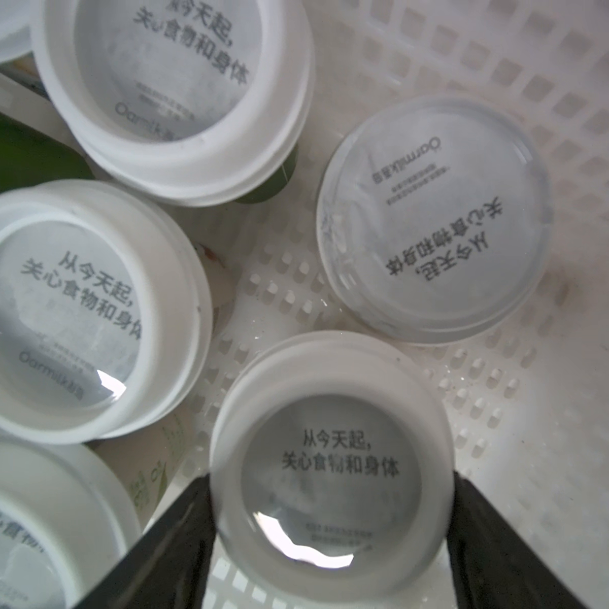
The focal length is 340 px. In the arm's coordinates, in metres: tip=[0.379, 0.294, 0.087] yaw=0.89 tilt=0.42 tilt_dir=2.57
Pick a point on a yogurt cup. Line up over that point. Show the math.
Yogurt cup: pixel (181, 83)
Where the gripper would land: (325, 497)
Offset right in the picture ≈ -0.039 m
Offset up in the picture ≈ 0.104 m
Picture right, in the arm's axes = (cos(yaw), sin(yaw)) = (cos(0.89), sin(0.89)) = (0.629, 0.777)
Picture up, in the arm's axes = (-sin(yaw), cos(yaw)) = (-0.777, 0.629)
Move = offset right × picture right + offset up × picture up = -0.039 × (0.629, 0.777) + 0.104 × (-0.777, 0.629) = (-0.105, 0.035) m
New position = tip + move = (0.379, 0.294) + (-0.105, 0.035) = (0.274, 0.329) m
Distance to move = √((-0.105)² + 0.035²) = 0.111 m
Lined up already (within 0.02 m)? 0.111 ≥ 0.02, so no
